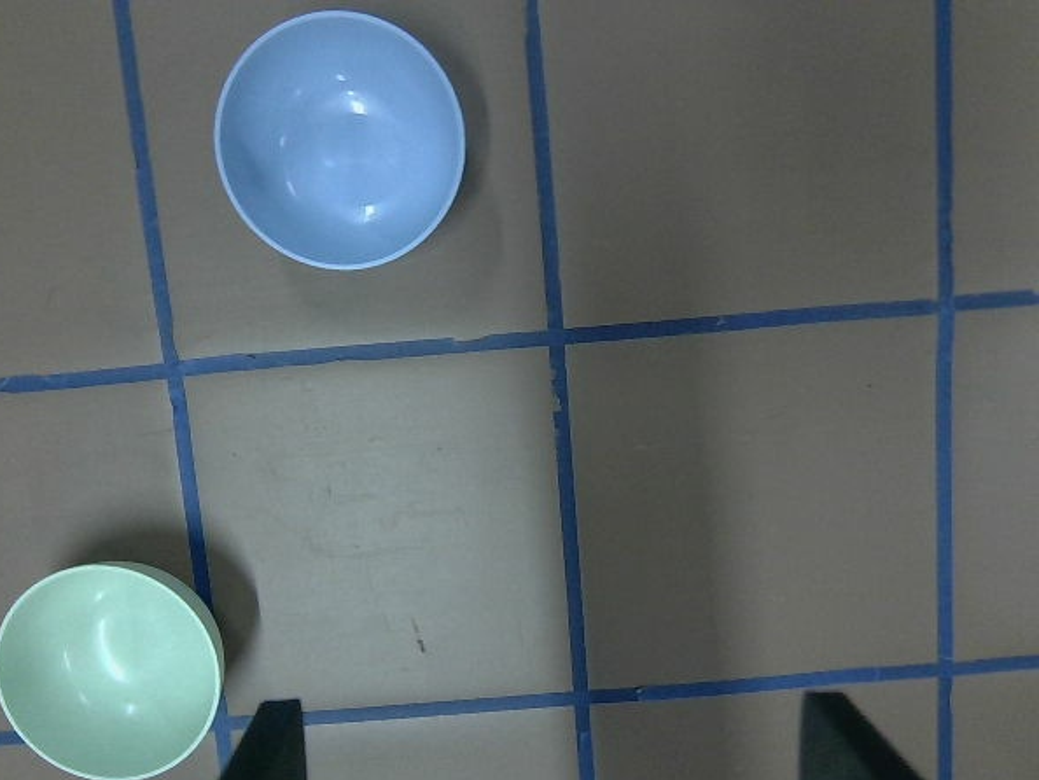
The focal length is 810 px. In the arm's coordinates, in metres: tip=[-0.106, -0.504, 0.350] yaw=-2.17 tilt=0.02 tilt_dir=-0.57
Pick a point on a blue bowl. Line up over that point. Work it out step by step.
Blue bowl: at (336, 118)
Going straight down, the gripper lands at: (508, 458)
Offset right in the picture ≈ -0.096 m
Offset up in the picture ≈ 0.207 m
Picture right, in the arm's axes = (cos(yaw), sin(yaw)) = (cos(-2.17), sin(-2.17)) = (-0.564, -0.826)
Picture up, in the arm's axes = (-sin(yaw), cos(yaw)) = (0.826, -0.564)
Move = offset right · picture right + offset up · picture up = -0.096 · (-0.564, -0.826) + 0.207 · (0.826, -0.564) = (0.225, -0.037) m
New position = tip + move = (-0.106, -0.504) + (0.225, -0.037) = (0.119, -0.541) m
Length of the move = √(0.225² + (-0.037)²) = 0.228 m
Lined up to begin with (within 0.02 m)? 0.228 ≥ 0.02, so no
